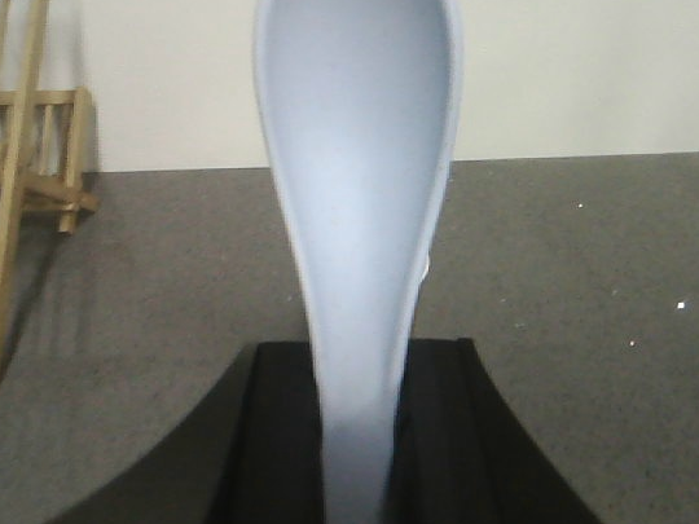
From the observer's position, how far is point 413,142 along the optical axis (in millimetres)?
115

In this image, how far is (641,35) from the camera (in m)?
0.741

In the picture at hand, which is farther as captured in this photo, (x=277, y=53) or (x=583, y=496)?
(x=583, y=496)

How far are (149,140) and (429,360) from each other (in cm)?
76.8

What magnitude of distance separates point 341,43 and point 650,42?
2.496 feet

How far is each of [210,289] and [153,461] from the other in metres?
0.561

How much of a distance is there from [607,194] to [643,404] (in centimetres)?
31.8

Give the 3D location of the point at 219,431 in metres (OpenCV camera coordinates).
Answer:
(-0.017, 0.022, 0.085)

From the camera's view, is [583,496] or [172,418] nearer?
[583,496]

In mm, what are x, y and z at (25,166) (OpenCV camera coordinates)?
(-283, -84, 560)

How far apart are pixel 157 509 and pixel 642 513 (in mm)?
447

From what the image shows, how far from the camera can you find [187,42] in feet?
2.405

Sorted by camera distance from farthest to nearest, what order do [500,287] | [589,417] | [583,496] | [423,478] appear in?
[500,287]
[589,417]
[583,496]
[423,478]

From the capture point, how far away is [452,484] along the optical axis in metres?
0.080

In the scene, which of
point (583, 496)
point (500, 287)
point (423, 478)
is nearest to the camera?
point (423, 478)

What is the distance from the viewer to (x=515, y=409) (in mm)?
506

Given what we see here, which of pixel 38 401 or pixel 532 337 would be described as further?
pixel 532 337

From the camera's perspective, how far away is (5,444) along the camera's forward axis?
48.8 centimetres

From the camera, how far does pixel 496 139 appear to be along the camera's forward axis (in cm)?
81.9

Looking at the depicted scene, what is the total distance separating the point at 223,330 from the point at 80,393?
12.4 cm

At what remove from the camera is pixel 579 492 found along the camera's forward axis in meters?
0.448

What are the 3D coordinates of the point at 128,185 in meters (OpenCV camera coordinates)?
(-0.270, -0.093, 0.783)

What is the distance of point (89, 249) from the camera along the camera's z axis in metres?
0.678
